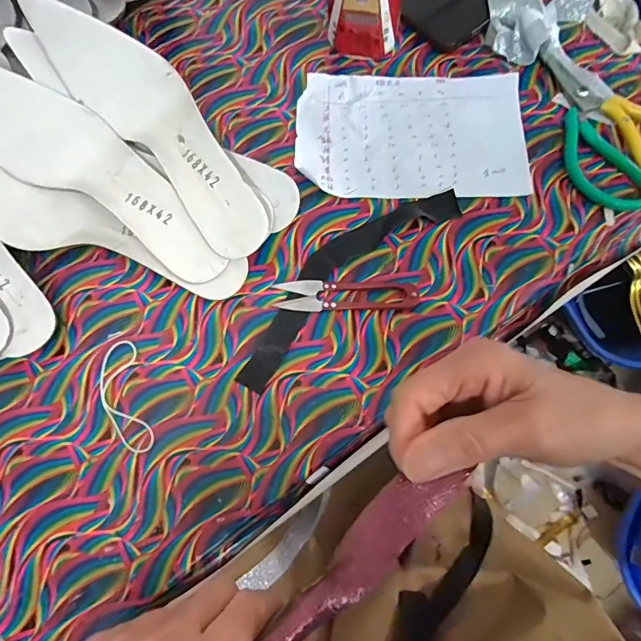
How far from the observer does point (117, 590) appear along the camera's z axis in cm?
30.3

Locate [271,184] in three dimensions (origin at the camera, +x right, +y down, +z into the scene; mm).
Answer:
(-42, -116, 375)

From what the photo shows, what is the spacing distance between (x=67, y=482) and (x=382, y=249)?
306 mm

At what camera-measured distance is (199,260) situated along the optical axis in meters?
0.355

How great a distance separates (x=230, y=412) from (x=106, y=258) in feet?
0.576

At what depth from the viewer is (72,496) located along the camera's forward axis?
1.066 ft

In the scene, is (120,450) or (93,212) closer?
(120,450)

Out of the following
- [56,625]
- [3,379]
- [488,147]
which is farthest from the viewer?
[488,147]

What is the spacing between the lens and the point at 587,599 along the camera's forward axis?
1.335ft

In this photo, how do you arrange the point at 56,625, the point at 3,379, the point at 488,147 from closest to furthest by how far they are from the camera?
the point at 56,625
the point at 3,379
the point at 488,147

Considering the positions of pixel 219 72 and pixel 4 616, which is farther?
pixel 219 72

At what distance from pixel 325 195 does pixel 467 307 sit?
15.4cm

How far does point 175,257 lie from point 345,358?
0.159 m

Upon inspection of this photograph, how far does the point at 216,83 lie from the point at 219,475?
36.9 centimetres

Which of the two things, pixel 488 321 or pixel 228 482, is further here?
pixel 488 321

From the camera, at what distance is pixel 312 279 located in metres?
0.366

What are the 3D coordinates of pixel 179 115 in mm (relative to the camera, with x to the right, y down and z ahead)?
(-120, -174, 374)

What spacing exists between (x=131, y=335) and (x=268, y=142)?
21.4cm

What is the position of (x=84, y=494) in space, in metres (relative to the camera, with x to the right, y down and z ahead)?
(-0.175, 0.129, 0.325)

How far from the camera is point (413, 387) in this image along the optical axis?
210 mm

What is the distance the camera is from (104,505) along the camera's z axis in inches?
12.62

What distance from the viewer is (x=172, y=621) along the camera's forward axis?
172 mm

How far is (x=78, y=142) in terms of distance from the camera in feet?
1.234
